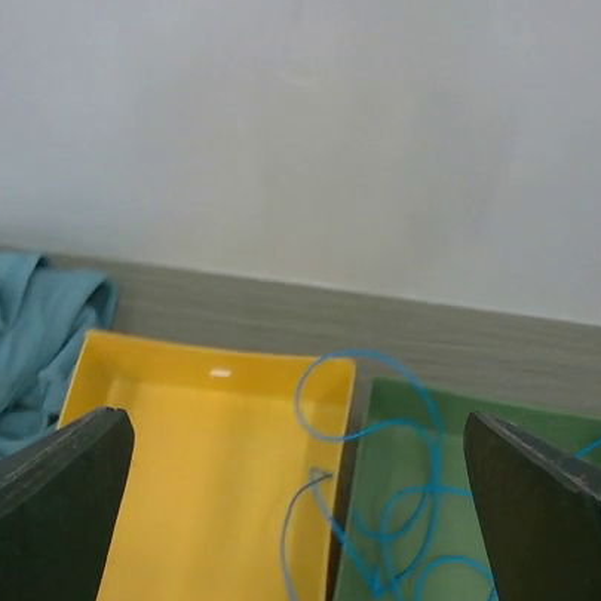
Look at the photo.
Prompt: The yellow tray at (192, 561) - right of the hand or not?
[a] No
[b] Yes
Response: [a]

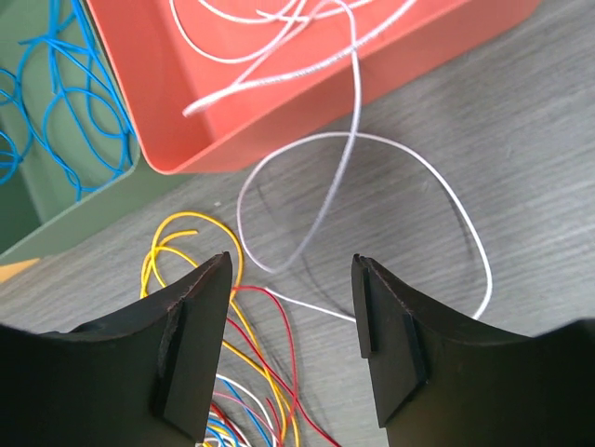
Prompt: The orange-red plastic tray at (163, 102) - right of the hand or not?
[a] No
[b] Yes
Response: [a]

